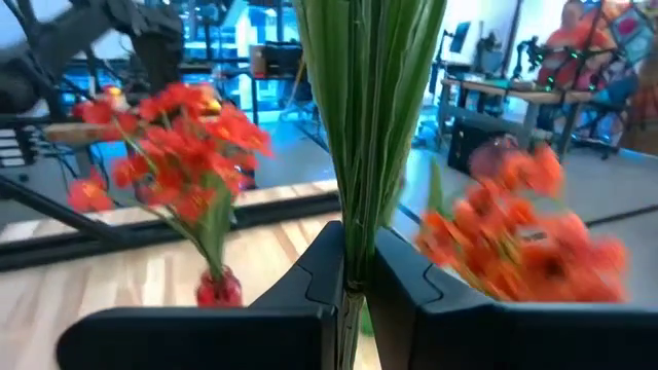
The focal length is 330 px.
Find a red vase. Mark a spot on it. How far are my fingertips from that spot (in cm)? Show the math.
Where the fingertips would meet: at (359, 237), depth ≈ 10.9 cm
Red vase: at (218, 293), depth ≈ 36.7 cm
Ahead = object depth − fingertip depth = 36.7 − 10.9 = 25.8 cm
Right of the fingertips ≈ -13.1 cm
Down from the fingertips ≈ 10.6 cm
Distance = √(ahead² + right² + down²) = √(25.8² + (-13.1)² + 10.6²) = 30.8 cm
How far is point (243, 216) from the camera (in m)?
0.729
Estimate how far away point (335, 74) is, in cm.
8.1
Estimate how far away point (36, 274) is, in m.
0.555
